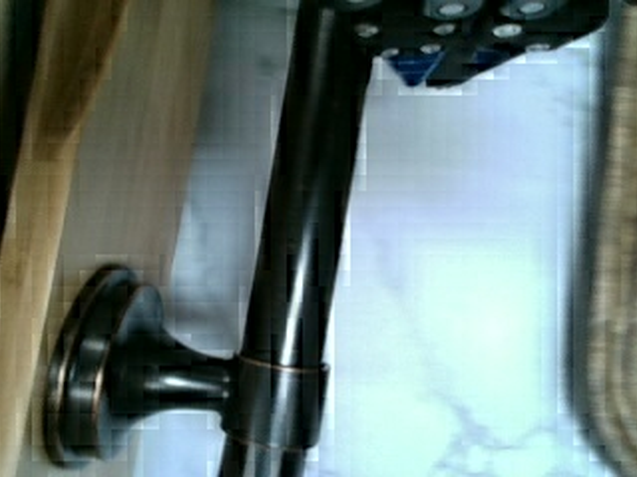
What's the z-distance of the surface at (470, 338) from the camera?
Approximately 23.4 cm.
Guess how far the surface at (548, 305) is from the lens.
Approximately 23.3 cm.
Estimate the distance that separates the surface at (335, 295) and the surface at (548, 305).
Approximately 8.0 cm.
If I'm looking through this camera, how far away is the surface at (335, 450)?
Approximately 23.3 cm.
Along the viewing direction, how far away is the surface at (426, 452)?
Approximately 23.3 cm.
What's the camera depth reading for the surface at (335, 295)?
Approximately 23.5 cm.
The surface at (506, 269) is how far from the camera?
Approximately 23.4 cm.
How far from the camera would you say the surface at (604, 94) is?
Approximately 23.4 cm.
